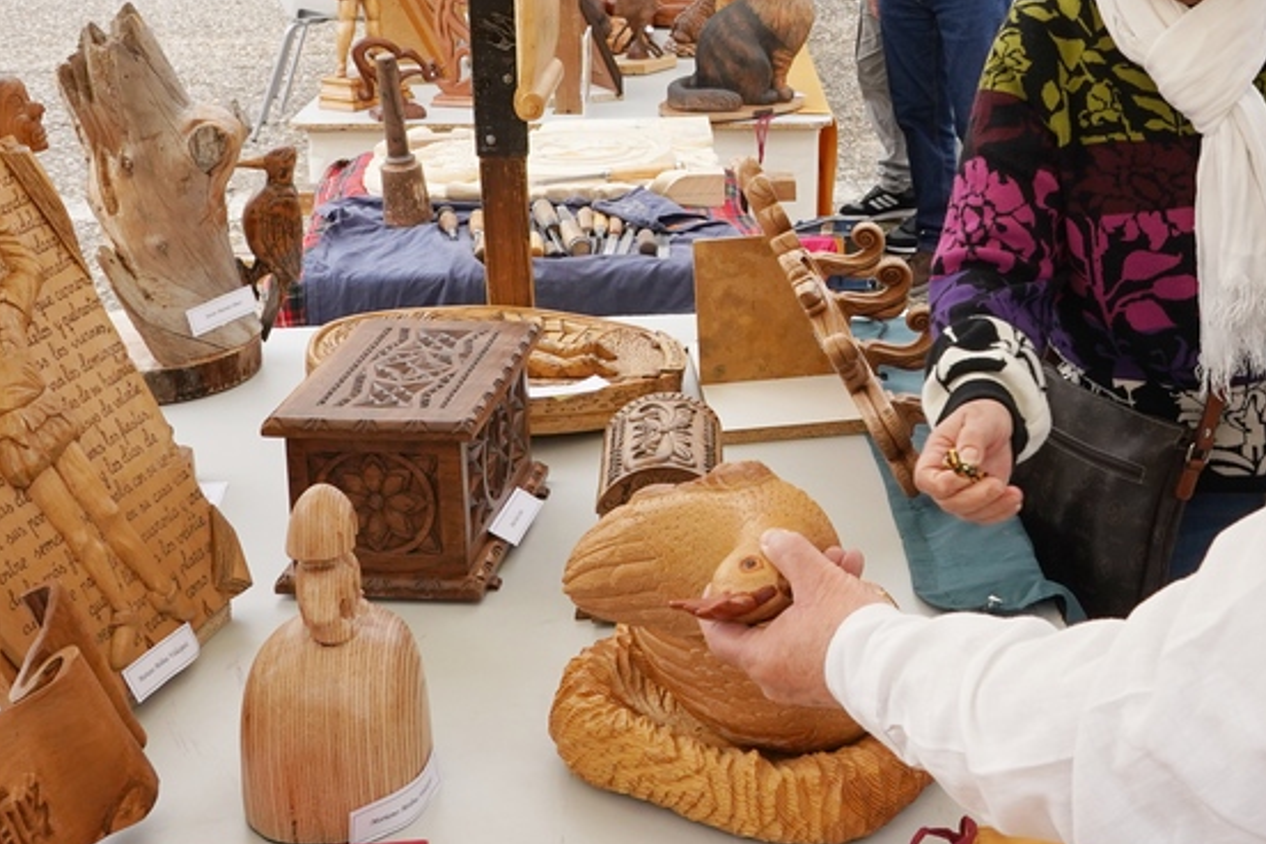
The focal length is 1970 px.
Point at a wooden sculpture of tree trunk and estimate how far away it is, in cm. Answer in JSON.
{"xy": [163, 209], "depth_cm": 191.8}
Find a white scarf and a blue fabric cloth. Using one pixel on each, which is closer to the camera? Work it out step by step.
White scarf: pixel (1230, 145), depth ≈ 168.9 cm
Blue fabric cloth: pixel (459, 274), depth ≈ 259.6 cm
Comparison: 168.9 < 259.6
Closer: white scarf
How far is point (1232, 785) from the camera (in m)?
0.91
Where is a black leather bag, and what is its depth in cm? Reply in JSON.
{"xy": [1124, 448], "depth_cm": 165.3}
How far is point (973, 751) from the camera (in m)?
1.00
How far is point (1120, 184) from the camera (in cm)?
175.5
